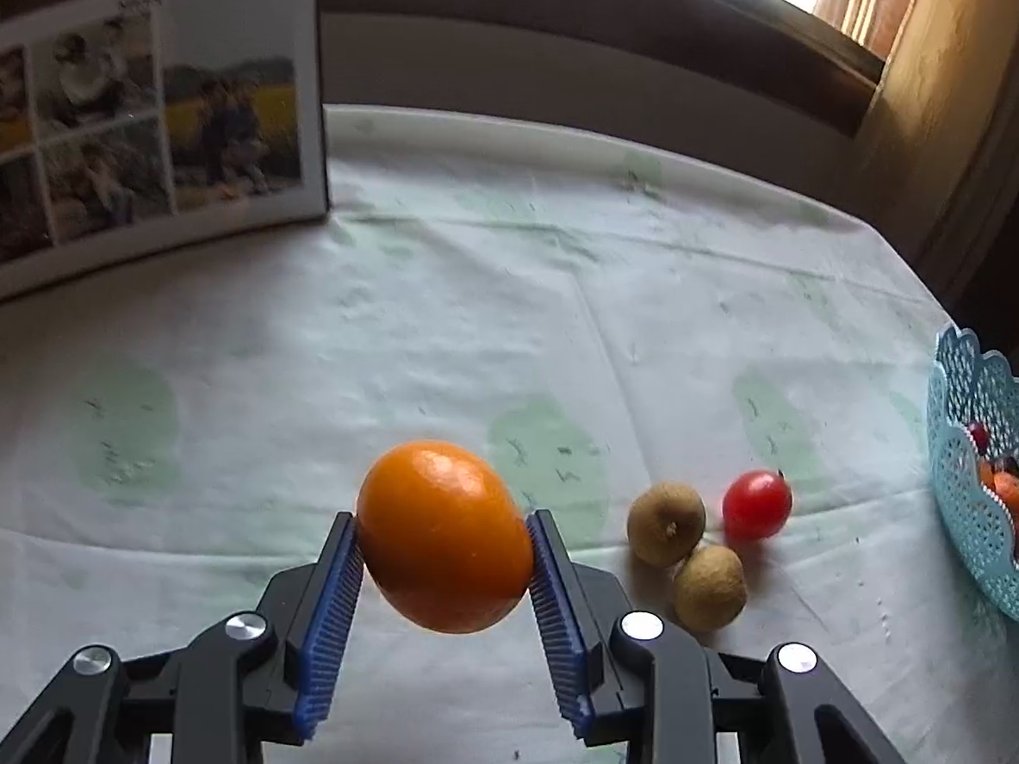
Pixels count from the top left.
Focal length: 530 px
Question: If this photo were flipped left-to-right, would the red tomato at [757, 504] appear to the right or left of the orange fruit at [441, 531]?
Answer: left

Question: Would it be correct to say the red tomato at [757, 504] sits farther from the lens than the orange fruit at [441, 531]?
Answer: yes

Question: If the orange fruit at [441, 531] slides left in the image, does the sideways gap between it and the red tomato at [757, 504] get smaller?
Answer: no

